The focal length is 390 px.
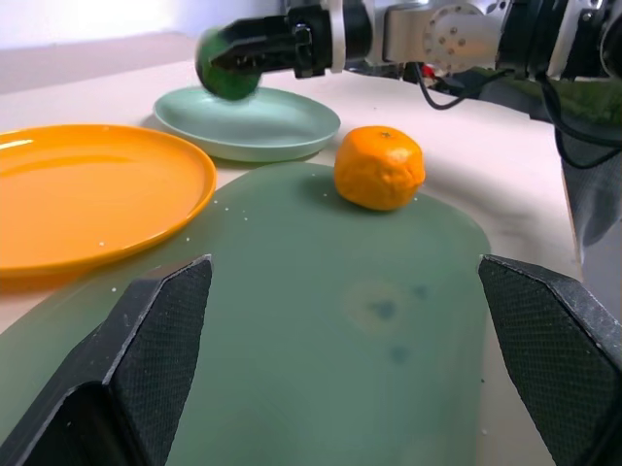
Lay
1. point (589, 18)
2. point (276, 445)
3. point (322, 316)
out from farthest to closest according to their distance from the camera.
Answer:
point (589, 18) → point (322, 316) → point (276, 445)

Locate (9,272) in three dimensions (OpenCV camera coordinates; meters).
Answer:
(-0.155, 0.019, 0.193)

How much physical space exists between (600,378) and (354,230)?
8.98 inches

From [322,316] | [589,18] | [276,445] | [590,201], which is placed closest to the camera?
[276,445]

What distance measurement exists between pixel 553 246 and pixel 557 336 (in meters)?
0.282

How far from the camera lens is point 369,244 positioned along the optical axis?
275 millimetres

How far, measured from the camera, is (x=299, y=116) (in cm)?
47.1

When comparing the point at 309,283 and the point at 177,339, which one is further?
the point at 309,283

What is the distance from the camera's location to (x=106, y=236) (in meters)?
0.240

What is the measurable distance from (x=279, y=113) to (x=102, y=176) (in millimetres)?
236

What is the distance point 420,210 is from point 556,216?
0.138 metres

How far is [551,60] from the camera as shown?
0.284 m

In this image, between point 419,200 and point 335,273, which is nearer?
point 335,273

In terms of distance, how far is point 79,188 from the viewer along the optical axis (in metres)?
0.283

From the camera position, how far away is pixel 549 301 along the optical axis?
0.071m

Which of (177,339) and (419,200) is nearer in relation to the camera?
(177,339)

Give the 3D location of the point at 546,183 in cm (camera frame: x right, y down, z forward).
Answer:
(25.5, -5.6, 41.2)

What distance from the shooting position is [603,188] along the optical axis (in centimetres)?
82.1

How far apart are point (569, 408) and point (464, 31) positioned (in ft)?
1.014

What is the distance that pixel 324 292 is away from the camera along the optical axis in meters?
0.228

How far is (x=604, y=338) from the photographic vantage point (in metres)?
0.061

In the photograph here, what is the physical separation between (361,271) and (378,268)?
13mm

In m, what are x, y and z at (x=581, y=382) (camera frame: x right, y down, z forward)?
(0.046, 0.025, 0.064)
